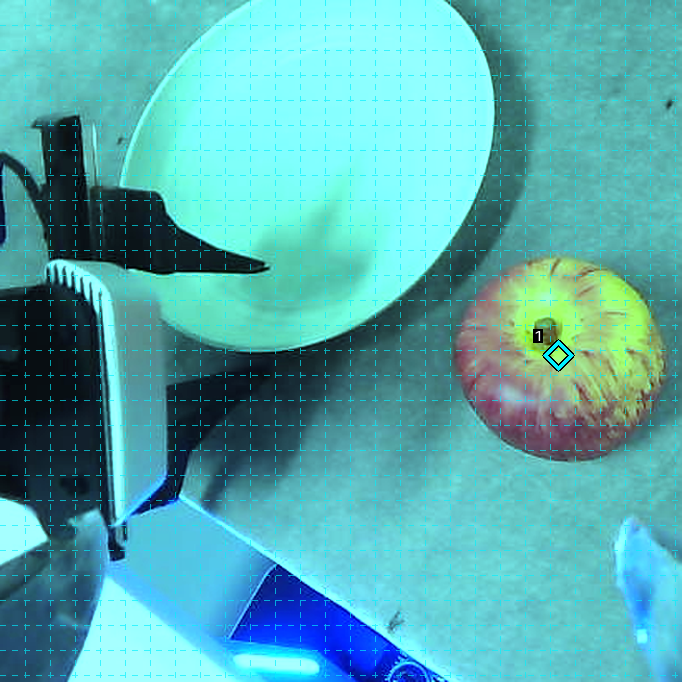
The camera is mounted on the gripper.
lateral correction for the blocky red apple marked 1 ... Right
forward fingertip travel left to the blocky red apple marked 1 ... 4.8 inches
